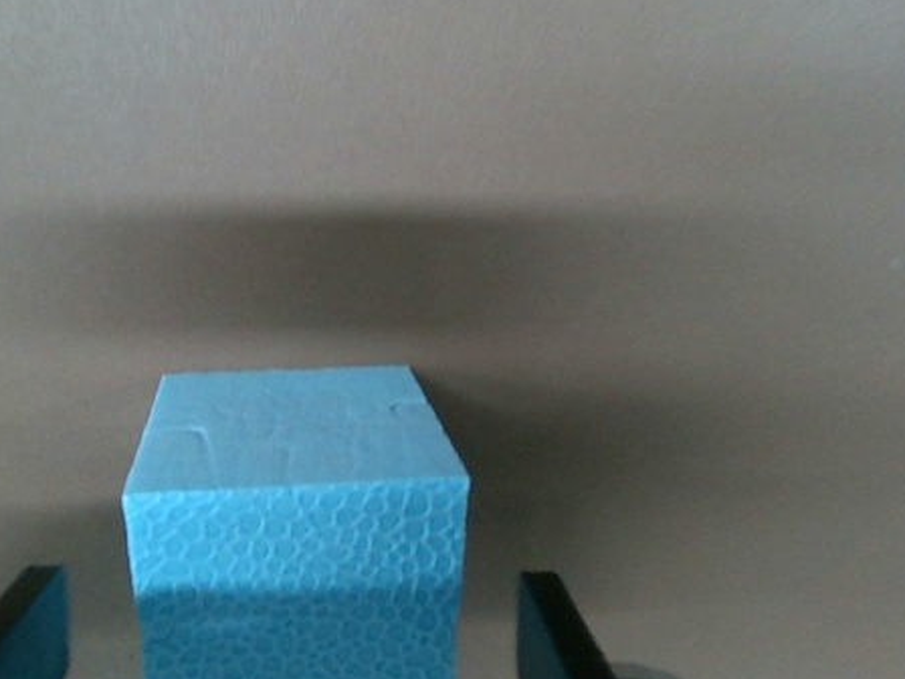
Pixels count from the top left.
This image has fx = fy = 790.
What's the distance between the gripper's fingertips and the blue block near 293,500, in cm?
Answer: 4.4
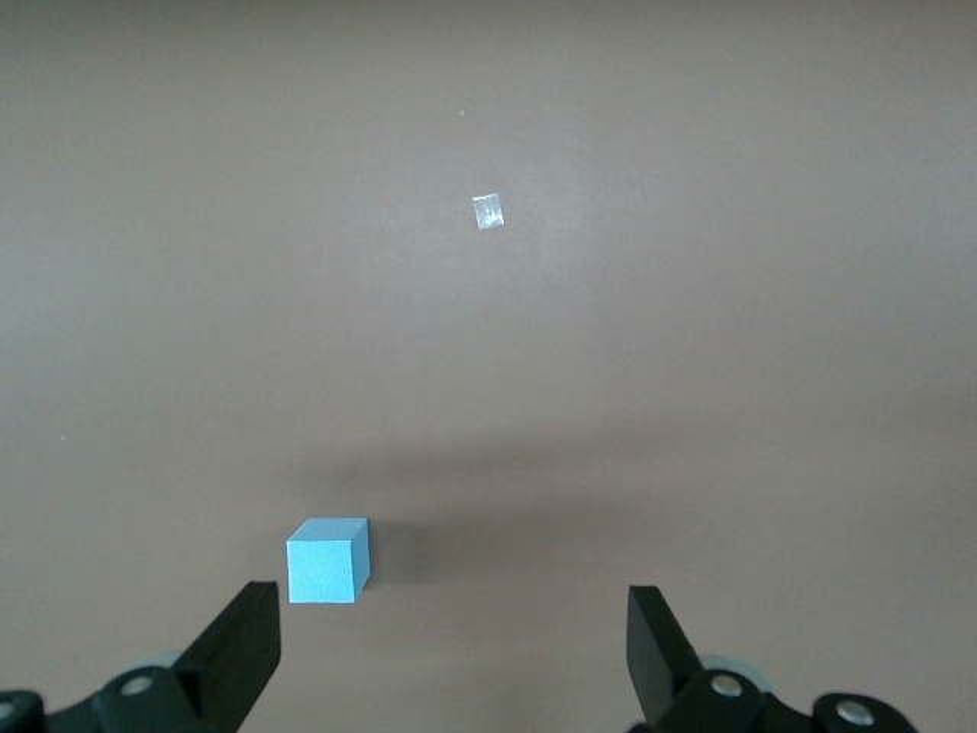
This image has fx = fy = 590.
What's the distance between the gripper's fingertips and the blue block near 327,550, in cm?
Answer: 40.1
